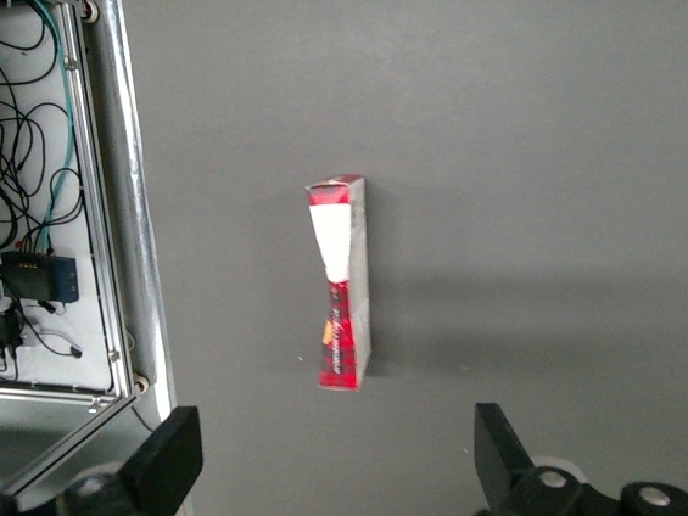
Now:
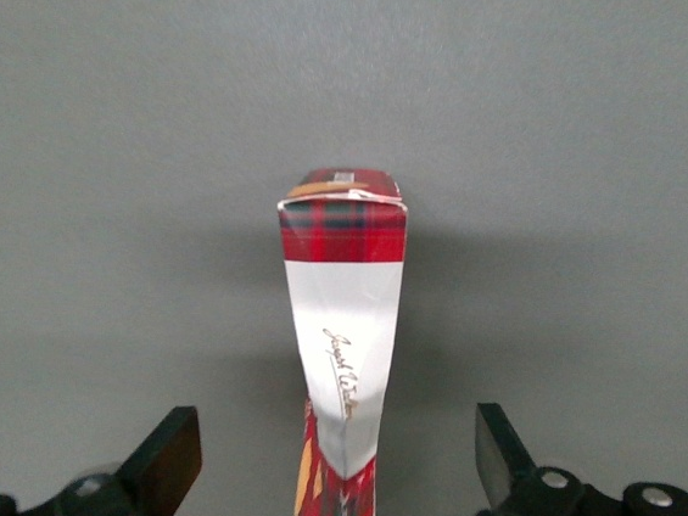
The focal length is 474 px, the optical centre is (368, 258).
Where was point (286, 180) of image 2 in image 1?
[318, 182]
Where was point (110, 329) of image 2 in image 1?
[243, 258]
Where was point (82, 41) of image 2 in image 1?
[230, 130]
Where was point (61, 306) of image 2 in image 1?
[221, 248]
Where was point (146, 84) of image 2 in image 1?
[256, 145]
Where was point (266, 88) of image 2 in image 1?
[307, 142]
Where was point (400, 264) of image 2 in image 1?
[350, 207]
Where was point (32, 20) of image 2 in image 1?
[210, 123]
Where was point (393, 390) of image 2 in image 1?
[377, 283]
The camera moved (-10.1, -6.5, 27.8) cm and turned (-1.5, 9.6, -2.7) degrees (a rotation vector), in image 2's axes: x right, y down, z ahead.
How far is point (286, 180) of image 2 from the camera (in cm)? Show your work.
Same point in image 1: (318, 182)
Lens distortion: small
Without the rotation = (318, 182) rotated by (1.5, -9.6, 2.7) degrees = (239, 162)
Disparity in x = 239 − 286 = -47 px
Pixels from centre = 239 − 368 = -129 px
Depth = (focal length × move right − pixels from centre × move ahead) ÷ disparity = (474 × (-10.1) − (-129) × 27.8) ÷ (-47) = (-4787.4 − (-3586.2)) ÷ (-47) = -1201.2 ÷ (-47) = 25.6 cm
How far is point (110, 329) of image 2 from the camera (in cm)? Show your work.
Same point in image 1: (243, 258)
Lens distortion: small
Without the rotation = (243, 258) rotated by (1.5, -9.6, 2.7) degrees = (154, 237)
Disparity in y = 237 − 329 = -92 px
Pixels from centre = 237 − 258 = -21 px
Depth = (focal length × move down − pixels from centre × move ahead) ÷ disparity = (474 × (-6.5) − (-21) × 27.8) ÷ (-92) = (-3081 − (-583.8)) ÷ (-92) = -2497.2 ÷ (-92) = 27.1 cm
